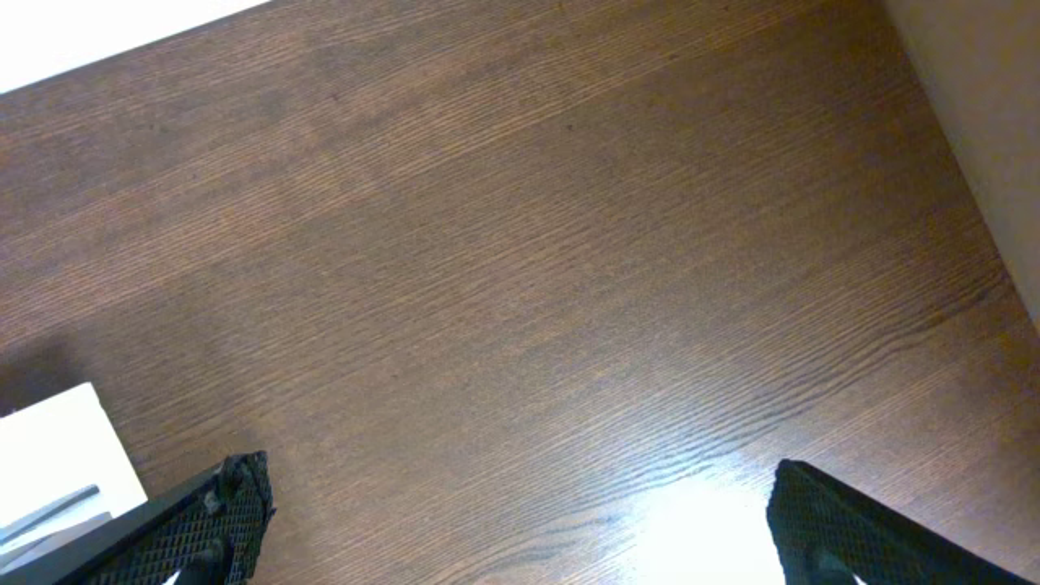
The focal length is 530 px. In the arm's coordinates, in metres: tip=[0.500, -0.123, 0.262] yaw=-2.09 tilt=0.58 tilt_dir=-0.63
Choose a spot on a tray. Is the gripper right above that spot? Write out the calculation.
Tray: at (49, 447)
Going straight down, the gripper lands at: (487, 399)
Offset right in the picture: about -0.257 m
Offset up in the picture: about -0.027 m
Picture right, in the arm's axes = (cos(yaw), sin(yaw)) = (cos(-2.09), sin(-2.09)) = (-0.496, -0.868)
Picture up, in the arm's axes = (-sin(yaw), cos(yaw)) = (0.868, -0.496)
Move = offset right * picture right + offset up * picture up = -0.257 * (-0.496, -0.868) + (-0.027) * (0.868, -0.496) = (0.104, 0.236) m
Goal = tip + move = (0.500, -0.123) + (0.104, 0.236) = (0.604, 0.113) m
Length of the move = sqrt(0.104^2 + 0.236^2) = 0.258 m
Lined up (within 0.02 m)? 0.258 >= 0.02, so no
